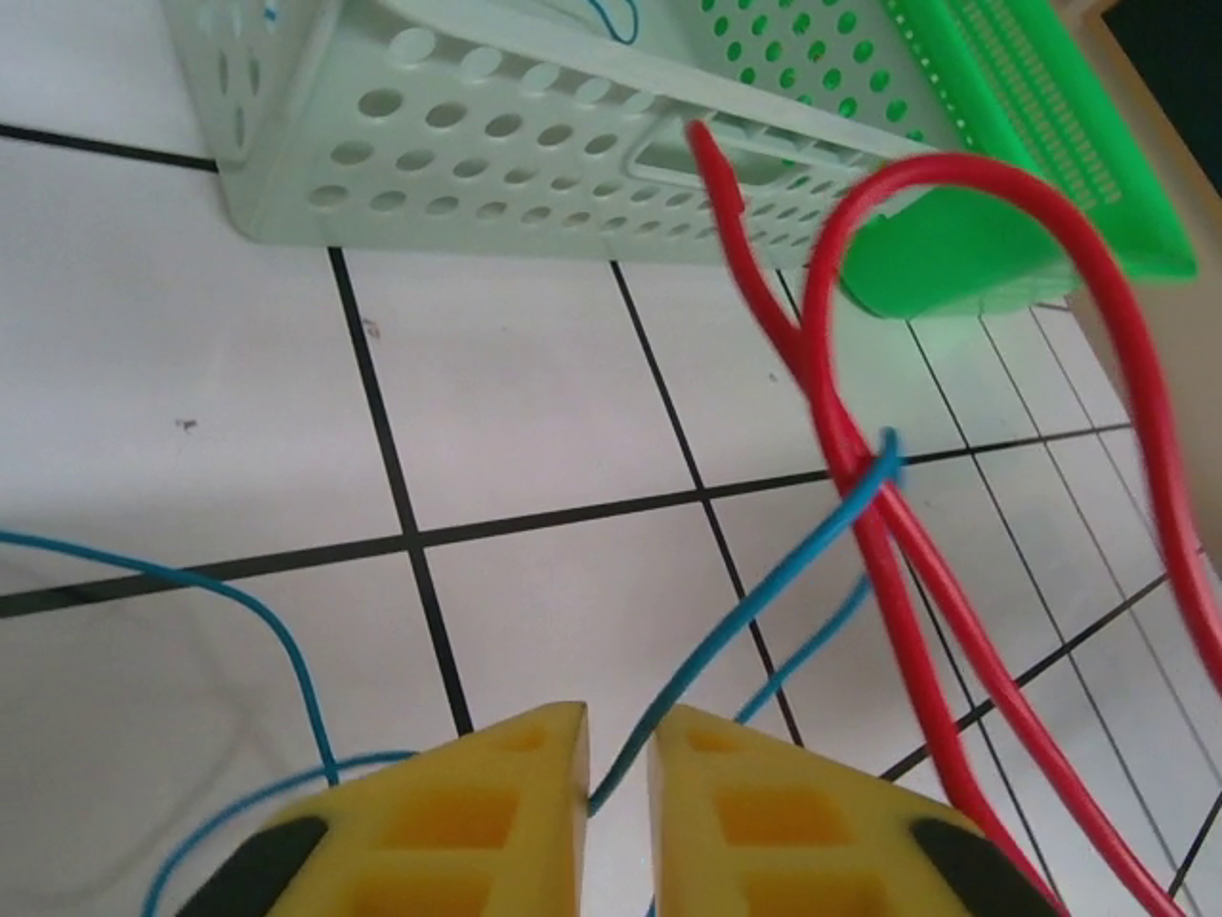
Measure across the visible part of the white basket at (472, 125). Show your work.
Actual span ≈ 19.2 cm
Opposite edges: (207, 133), (896, 133)
Apparent span = 896 - 207 = 689 px
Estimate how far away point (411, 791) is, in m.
0.071
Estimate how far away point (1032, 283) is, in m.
0.343
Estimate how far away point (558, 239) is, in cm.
22.6
